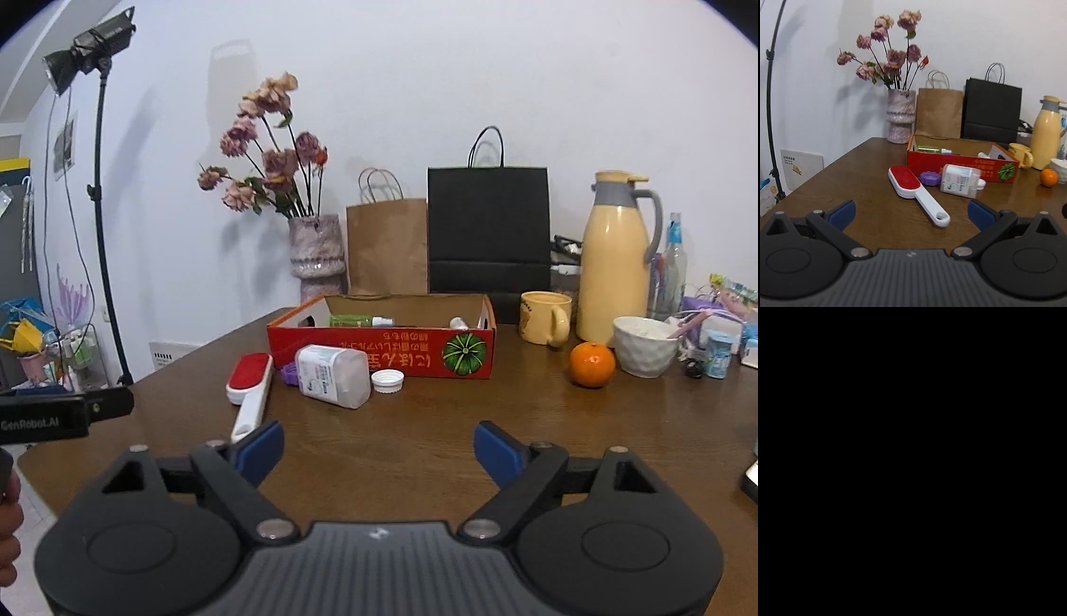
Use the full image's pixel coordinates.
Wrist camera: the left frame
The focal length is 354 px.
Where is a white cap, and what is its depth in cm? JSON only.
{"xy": [387, 381], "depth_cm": 44.3}
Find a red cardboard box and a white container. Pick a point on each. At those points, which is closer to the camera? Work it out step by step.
Red cardboard box: pixel (379, 350), depth ≈ 48.0 cm
White container: pixel (331, 369), depth ≈ 39.4 cm
Depths: 39.4 < 48.0
Answer: white container
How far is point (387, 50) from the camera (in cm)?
66.9
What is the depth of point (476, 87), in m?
0.65
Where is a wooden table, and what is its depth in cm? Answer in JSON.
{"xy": [616, 425], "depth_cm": 31.6}
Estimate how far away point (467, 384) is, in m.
0.45
